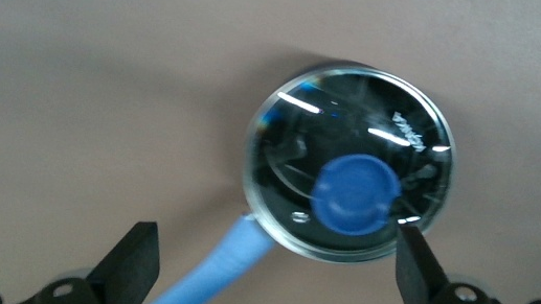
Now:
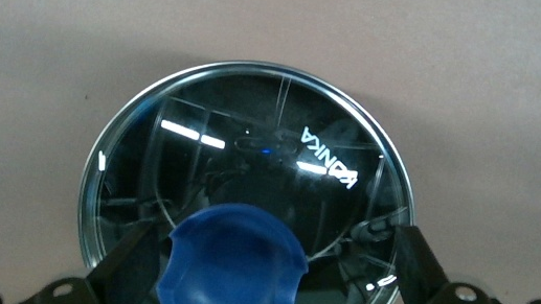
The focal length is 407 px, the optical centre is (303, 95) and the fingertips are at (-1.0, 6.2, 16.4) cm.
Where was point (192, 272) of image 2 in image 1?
[331, 191]
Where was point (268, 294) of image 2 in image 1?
[372, 206]
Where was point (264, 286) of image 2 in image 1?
[369, 202]
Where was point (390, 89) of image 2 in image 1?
[440, 86]
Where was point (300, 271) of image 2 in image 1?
[395, 197]
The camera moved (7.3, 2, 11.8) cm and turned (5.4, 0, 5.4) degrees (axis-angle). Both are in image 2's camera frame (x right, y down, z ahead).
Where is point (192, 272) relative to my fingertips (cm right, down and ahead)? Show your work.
Match in image 1: (331, 191)
Lens distortion: small
Corrected for the turn = (331, 191) rotated by (-5.4, 0, -5.4) degrees = (343, 229)
Parallax in x = 343 - 192 = 151 px
Pixels from centre = 343 - 303 = 40 px
Depth = (focal length × move right - pixels from centre × move ahead) / parallax = (407 × 7.3 - 40 × 11.8) / 151 = (2971.1 - 472) / 151 = 2499.1 / 151 = 16.6 cm
Right of the camera = (x - centre x) × depth / focal length = (192 - 303) × 16.6 / 407 = -4.5 cm
Down from the camera = (y - centre y) × depth / focal length = (272 - 95) × 16.6 / 407 = 7.2 cm
From the fingertips = (right, down, depth) - fingertips = (-4.5, 7.2, 16.6) - (-1.0, 6.2, 16.4) = (-3.5, 1.0, 0.2) cm
Is that point where the fingertips would close? maybe
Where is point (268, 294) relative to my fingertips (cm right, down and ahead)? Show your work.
Match in image 1: (372, 206)
Lens distortion: small
Corrected for the turn = (372, 206) rotated by (-5.4, 0, -5.4) degrees = (386, 241)
Parallax in x = 386 - 268 = 118 px
Pixels from centre = 386 - 303 = 83 px
Depth = (focal length × move right - pixels from centre × move ahead) / parallax = (407 × 7.3 - 83 × 11.8) / 118 = (2971.1 - 979.4) / 118 = 1991.7 / 118 = 16.9 cm
Right of the camera = (x - centre x) × depth / focal length = (268 - 303) × 16.9 / 407 = -1.5 cm
Down from the camera = (y - centre y) × depth / focal length = (294 - 95) × 16.9 / 407 = 8.3 cm
From the fingertips = (right, down, depth) - fingertips = (-1.5, 8.3, 16.9) - (-1.0, 6.2, 16.4) = (-0.5, 2.1, 0.5) cm
Is that point where the fingertips would close? no
